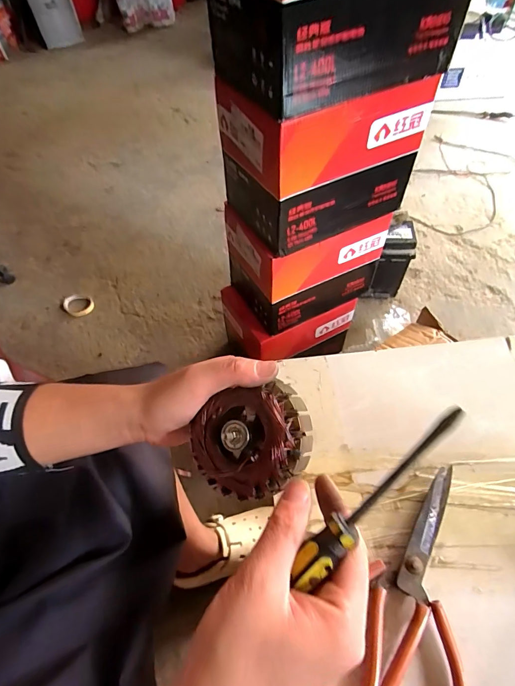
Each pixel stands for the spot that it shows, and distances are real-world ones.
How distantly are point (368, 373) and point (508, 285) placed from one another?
882 mm

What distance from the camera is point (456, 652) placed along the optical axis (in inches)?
10.31

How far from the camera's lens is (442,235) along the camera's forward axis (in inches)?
46.91

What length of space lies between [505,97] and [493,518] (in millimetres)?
1901

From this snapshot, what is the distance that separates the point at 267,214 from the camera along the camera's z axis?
0.561 meters

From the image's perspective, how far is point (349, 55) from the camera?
0.405m

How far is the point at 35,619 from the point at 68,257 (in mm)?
1188

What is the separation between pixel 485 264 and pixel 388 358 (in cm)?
88.9

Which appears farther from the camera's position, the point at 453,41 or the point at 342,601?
the point at 453,41

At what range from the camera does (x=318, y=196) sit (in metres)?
0.541

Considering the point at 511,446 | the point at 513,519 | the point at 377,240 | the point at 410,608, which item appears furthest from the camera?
the point at 377,240

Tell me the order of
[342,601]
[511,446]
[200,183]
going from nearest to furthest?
[342,601] < [511,446] < [200,183]

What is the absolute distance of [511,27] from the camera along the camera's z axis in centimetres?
160.5

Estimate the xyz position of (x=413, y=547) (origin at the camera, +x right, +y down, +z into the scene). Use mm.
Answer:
(128, 168, 302)

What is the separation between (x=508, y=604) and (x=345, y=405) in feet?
0.659

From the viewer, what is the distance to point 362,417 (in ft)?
1.257

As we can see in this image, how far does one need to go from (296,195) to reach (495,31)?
1.786 metres

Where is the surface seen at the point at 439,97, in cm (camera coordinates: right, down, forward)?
(76.7, -103.5, 161.2)

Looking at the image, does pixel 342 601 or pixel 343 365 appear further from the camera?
pixel 343 365

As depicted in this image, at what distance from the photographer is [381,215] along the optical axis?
638 mm

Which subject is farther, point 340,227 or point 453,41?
point 340,227

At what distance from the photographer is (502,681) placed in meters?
0.264

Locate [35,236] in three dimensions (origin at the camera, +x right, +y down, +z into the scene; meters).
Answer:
(-0.842, -0.405, 1.384)
